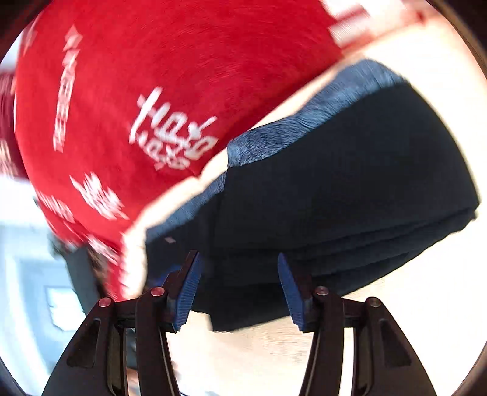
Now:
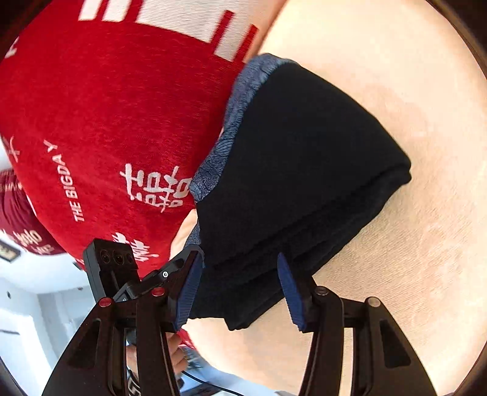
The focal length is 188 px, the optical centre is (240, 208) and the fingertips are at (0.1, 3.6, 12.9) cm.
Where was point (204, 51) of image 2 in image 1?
[323, 19]
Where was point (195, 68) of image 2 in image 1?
[307, 30]
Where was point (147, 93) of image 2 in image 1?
[240, 18]
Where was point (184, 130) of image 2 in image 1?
[253, 80]
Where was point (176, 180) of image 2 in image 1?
[200, 135]
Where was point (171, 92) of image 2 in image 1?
[266, 33]
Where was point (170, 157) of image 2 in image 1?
[214, 103]
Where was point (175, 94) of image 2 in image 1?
[269, 38]
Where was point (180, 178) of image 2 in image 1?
[208, 134]
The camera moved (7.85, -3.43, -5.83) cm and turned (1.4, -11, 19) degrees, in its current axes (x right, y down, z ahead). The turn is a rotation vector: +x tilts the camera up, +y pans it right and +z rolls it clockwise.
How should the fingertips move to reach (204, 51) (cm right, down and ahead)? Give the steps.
Same point in image 1: (323, 19)
Lens distortion: too large to triangulate
Depth ≈ 15.2 cm
Right of the camera ≈ -4.1 cm
Down from the camera ≈ -17.7 cm
From the fingertips = (right, down, depth) - fingertips = (-4.1, -17.7, 15.2) - (0.1, 3.6, 12.9) = (-4.2, -21.3, 2.3) cm
Is that point where the fingertips would close? no
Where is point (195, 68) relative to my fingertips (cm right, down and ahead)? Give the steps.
Same point in image 1: (307, 30)
Lens distortion: too large to triangulate
Depth ≈ 17.0 cm
Right of the camera ≈ -5.2 cm
Down from the camera ≈ -16.3 cm
From the fingertips = (right, down, depth) - fingertips = (-5.2, -16.3, 17.0) - (0.1, 3.6, 12.9) = (-5.3, -19.9, 4.1) cm
Is that point where the fingertips would close? no
